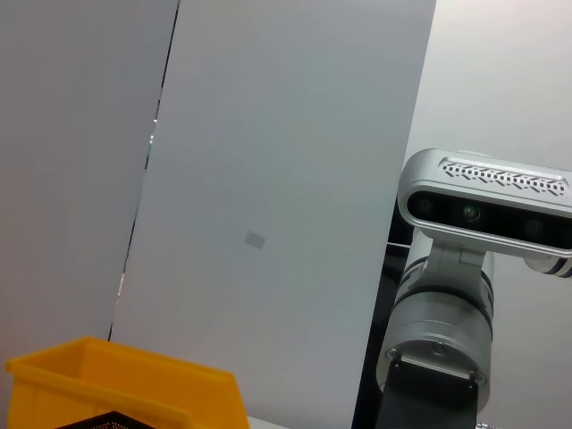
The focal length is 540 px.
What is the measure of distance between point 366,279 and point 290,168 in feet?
0.682

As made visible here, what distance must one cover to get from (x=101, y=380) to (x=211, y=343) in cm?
25.6

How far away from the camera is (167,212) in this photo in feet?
2.838

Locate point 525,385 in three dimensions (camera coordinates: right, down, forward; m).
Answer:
(0.767, 0.529, 1.720)

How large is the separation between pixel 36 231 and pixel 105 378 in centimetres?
18.6

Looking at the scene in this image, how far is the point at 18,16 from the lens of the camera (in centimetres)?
53.7

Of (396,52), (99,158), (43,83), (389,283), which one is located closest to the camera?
(43,83)

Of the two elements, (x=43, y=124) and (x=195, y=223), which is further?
(x=195, y=223)

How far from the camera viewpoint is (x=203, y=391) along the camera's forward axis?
1.958 ft

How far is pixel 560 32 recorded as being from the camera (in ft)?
5.128

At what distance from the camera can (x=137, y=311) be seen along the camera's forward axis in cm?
86.7

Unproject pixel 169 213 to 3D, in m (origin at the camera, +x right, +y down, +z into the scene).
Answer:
(-0.175, -0.006, 0.865)

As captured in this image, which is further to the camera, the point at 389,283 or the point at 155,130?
the point at 389,283

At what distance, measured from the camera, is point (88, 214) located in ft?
2.399

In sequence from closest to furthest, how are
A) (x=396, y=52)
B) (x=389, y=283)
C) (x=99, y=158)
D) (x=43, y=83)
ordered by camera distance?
1. (x=43, y=83)
2. (x=99, y=158)
3. (x=396, y=52)
4. (x=389, y=283)

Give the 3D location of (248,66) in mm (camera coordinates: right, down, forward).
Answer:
(-48, -236, 859)

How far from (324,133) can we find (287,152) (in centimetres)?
6.5

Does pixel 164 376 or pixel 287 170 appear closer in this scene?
pixel 164 376

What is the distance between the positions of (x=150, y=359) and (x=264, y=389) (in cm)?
28.3

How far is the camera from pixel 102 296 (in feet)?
2.671

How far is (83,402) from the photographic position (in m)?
0.490

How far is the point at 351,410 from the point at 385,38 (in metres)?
0.570

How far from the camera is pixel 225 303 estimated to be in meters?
0.854
